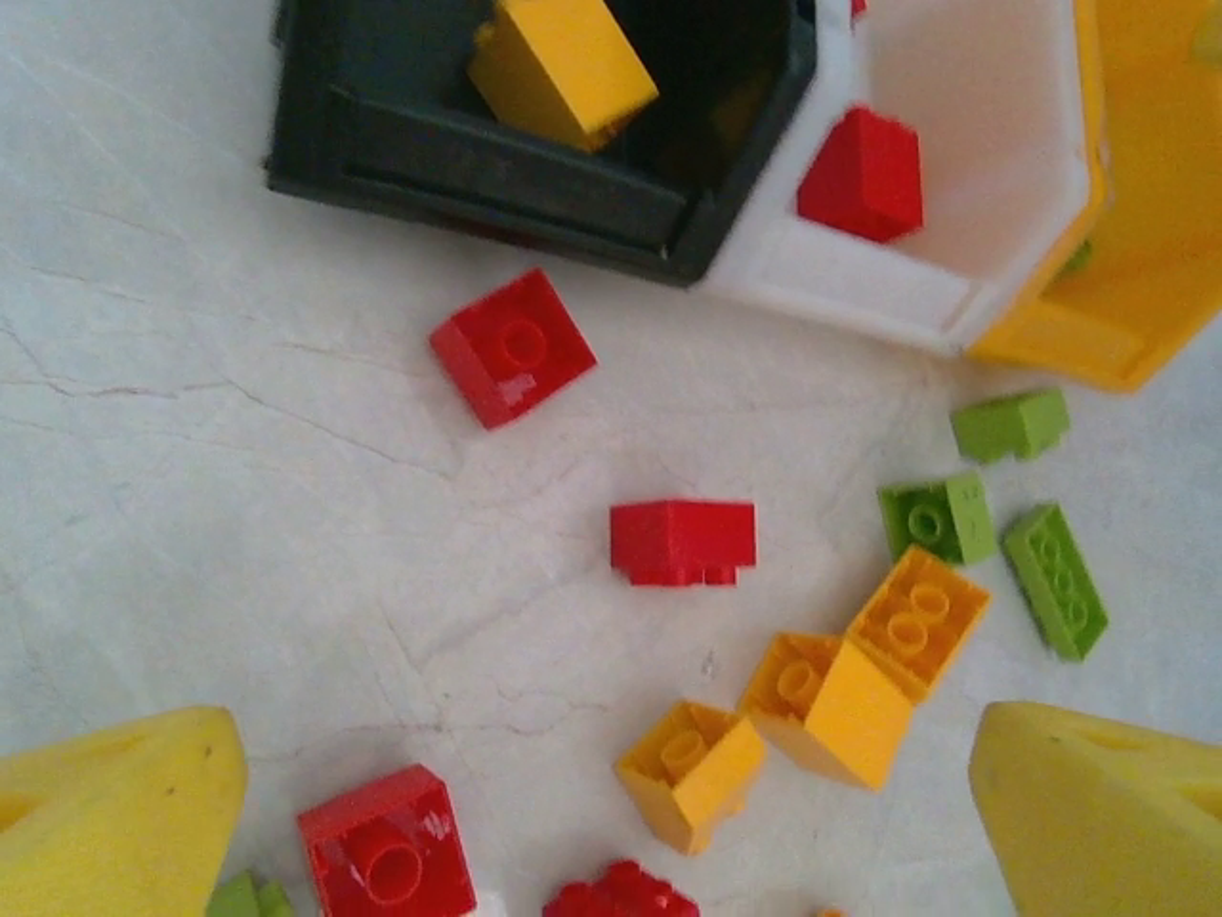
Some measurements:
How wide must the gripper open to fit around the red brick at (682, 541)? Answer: The physical width of the red brick at (682, 541) comes out to 24 mm.
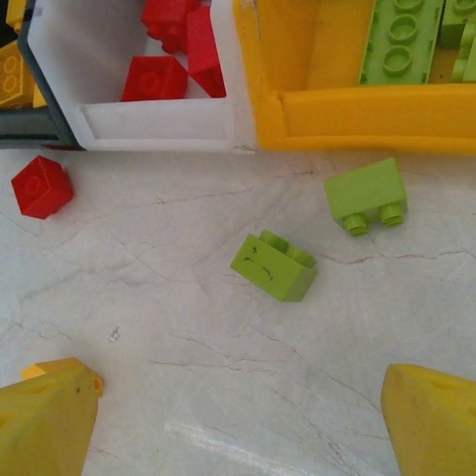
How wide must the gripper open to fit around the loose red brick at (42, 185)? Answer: The physical width of the loose red brick at (42, 185) comes out to 41 mm.
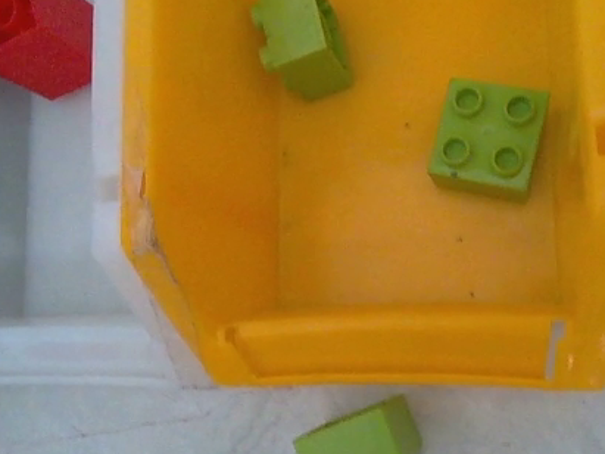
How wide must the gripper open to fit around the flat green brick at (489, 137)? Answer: The physical width of the flat green brick at (489, 137) comes out to 31 mm.
